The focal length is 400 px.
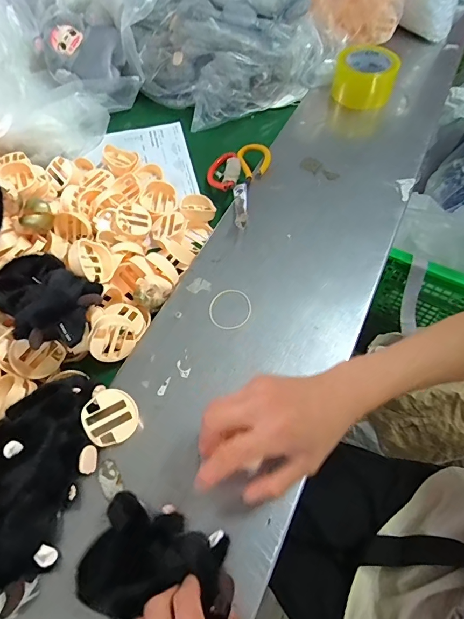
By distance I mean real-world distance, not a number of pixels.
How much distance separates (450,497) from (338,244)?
0.342 m

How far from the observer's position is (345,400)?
347mm

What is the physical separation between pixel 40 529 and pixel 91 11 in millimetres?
857

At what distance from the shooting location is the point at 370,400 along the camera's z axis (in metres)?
0.357

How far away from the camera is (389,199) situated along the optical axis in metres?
0.608

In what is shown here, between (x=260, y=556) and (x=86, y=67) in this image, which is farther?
(x=86, y=67)

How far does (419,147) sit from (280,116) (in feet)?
0.874

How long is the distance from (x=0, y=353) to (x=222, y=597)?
352 mm

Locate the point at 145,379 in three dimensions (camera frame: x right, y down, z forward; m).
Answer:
(-0.100, 0.081, 0.461)

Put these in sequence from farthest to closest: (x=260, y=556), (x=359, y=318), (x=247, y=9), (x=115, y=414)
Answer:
(x=247, y=9) > (x=359, y=318) > (x=115, y=414) > (x=260, y=556)

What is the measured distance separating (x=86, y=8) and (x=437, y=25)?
68.4 centimetres

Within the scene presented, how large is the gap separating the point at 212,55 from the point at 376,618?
0.854 metres

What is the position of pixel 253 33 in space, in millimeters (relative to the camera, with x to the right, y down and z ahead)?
(38, -486, 701)

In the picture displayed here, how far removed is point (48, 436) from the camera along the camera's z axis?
15.05 inches

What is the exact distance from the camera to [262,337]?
0.484 m

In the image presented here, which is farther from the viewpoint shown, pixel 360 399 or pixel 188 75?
pixel 188 75

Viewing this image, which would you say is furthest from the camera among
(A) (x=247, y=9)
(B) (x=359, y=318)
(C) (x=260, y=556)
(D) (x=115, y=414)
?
(A) (x=247, y=9)

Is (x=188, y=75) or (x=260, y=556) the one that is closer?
(x=260, y=556)

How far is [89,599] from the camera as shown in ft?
1.051

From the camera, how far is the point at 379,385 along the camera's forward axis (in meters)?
0.367

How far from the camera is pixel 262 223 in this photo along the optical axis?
56.6cm

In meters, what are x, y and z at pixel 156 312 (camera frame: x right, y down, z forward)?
(-0.101, 0.005, 0.531)

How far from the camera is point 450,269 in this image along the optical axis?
745mm
